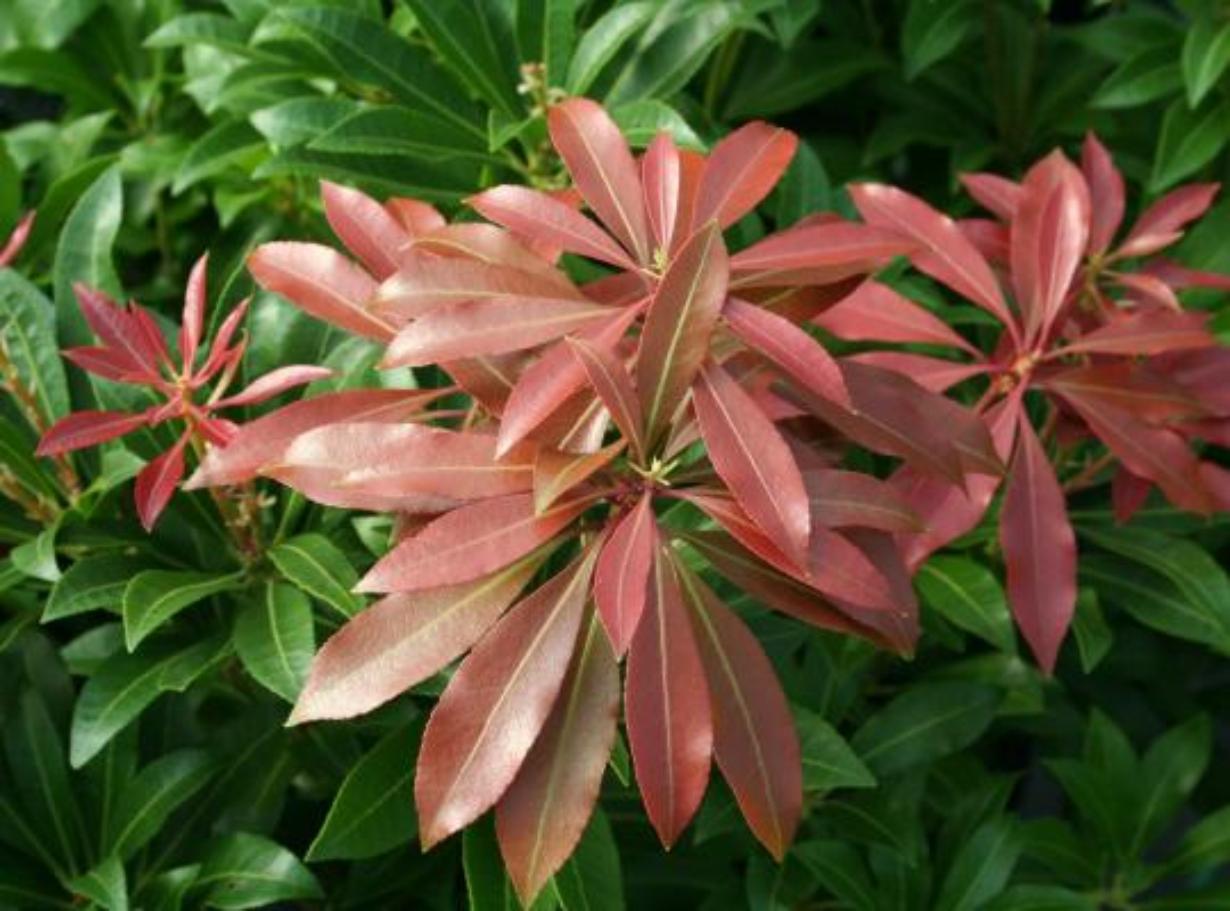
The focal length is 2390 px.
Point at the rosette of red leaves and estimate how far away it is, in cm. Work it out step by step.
Location: (604, 481)
Opposite edges: (529, 898), (604, 112)
Span in pixels = sqrt((604 - 529)^2 + (898 - 112)^2) = 790 px
True span: about 18.6 cm
Distance = focal length * true span / span in pixels = 2390 * 18.6 / 790 = 56.3 cm
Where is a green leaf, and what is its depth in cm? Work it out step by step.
Location: (381, 62)
Opposite edges: (281, 5), (481, 121)
Span in pixels = sqrt((481 - 281)^2 + (121 - 5)^2) = 231 px
True span: about 7.4 cm
Distance = focal length * true span / span in pixels = 2390 * 7.4 / 231 = 76.6 cm
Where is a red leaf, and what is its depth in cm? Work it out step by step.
Location: (497, 704)
Opposite edges: (422, 843), (591, 550)
Span in pixels = sqrt((591 - 422)^2 + (843 - 550)^2) = 338 px
True span: about 7.9 cm
Distance = focal length * true span / span in pixels = 2390 * 7.9 / 338 = 55.9 cm
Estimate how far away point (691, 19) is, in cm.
78.0
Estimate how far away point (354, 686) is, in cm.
55.3
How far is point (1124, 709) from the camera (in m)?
0.932
